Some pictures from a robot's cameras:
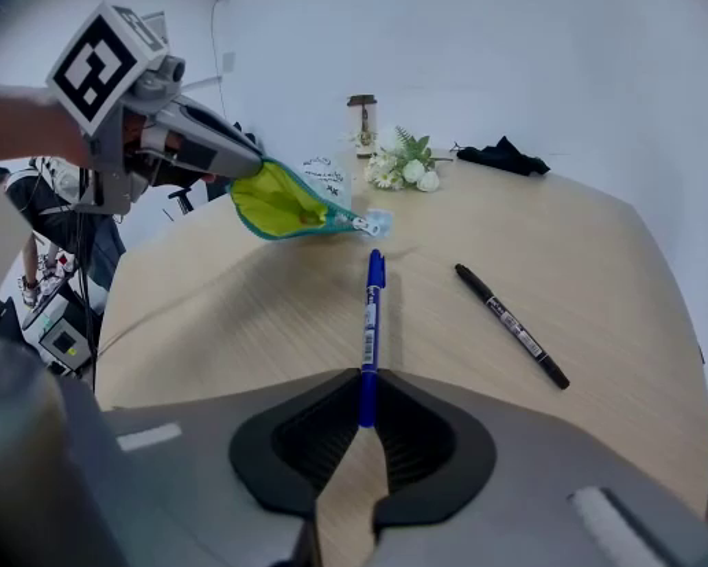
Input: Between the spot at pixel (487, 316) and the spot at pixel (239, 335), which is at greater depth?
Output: spot at pixel (239, 335)
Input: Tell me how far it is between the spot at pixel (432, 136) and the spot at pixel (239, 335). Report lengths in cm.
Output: 82.7
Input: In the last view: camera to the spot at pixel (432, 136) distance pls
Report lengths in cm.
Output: 62.1
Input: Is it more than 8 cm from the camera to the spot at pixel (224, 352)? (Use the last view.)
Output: yes
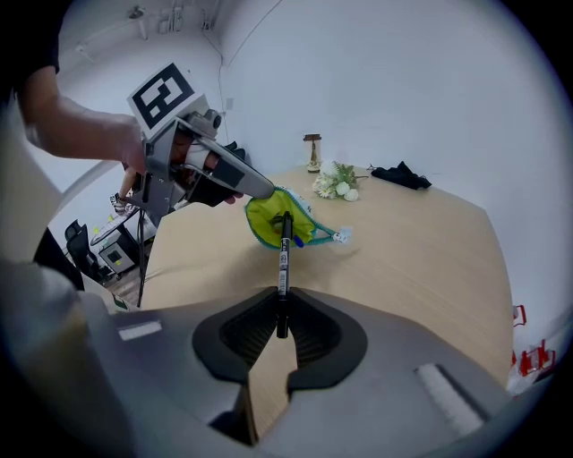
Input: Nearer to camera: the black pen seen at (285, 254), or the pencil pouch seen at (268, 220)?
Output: black pen
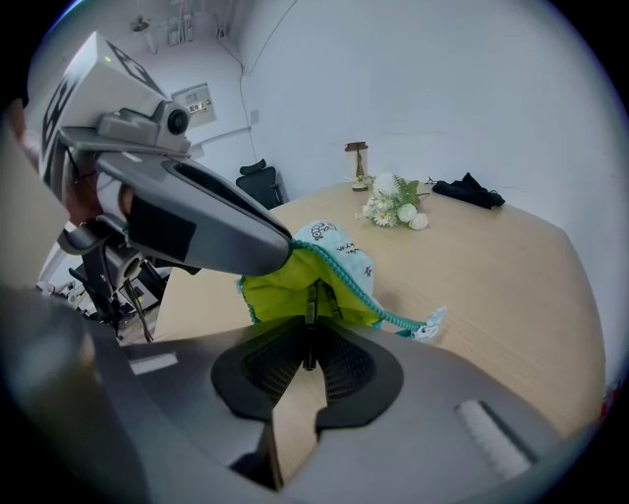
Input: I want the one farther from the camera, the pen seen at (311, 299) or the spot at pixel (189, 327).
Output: spot at pixel (189, 327)
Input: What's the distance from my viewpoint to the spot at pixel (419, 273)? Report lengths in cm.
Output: 20.6
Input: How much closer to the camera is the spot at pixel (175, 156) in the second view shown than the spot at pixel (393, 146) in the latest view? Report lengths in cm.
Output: 46.9
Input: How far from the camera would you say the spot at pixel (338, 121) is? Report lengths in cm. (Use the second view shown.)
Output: 64.3
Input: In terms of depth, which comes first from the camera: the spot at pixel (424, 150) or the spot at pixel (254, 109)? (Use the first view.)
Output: spot at pixel (424, 150)
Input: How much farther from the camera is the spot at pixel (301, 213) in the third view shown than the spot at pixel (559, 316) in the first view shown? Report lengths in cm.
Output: 36.3
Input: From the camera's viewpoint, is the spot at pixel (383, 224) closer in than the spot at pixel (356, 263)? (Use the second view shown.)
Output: no
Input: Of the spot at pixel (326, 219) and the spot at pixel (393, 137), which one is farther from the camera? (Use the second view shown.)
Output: spot at pixel (393, 137)
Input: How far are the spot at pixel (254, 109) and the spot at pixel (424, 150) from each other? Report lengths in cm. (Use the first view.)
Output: 174.1
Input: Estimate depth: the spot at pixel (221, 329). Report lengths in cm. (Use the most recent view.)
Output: 19.3
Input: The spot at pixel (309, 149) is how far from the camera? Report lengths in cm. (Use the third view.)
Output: 107.5
